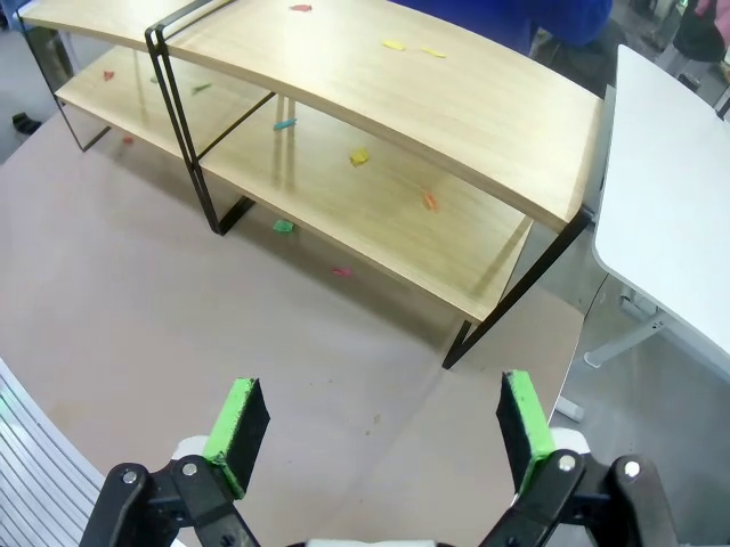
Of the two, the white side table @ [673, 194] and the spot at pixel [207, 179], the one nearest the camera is the spot at pixel [207, 179].
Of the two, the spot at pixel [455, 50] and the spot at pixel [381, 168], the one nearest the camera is the spot at pixel [455, 50].
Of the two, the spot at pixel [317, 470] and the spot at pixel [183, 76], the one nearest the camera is the spot at pixel [317, 470].
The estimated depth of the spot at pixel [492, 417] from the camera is 0.515 m.
